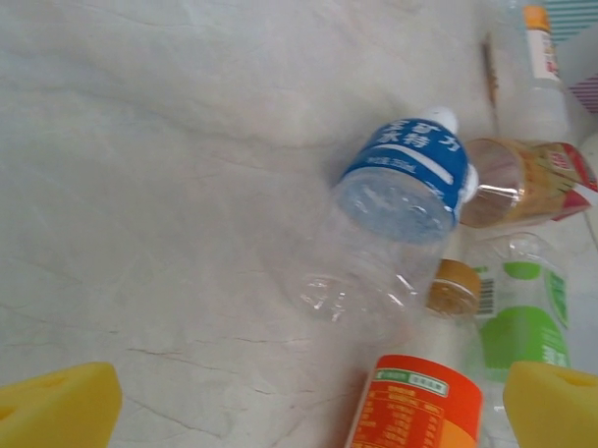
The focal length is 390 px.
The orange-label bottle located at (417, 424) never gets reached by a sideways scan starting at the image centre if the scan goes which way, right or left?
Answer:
Left
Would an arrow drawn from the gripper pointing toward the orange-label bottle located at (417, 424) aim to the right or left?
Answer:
Right
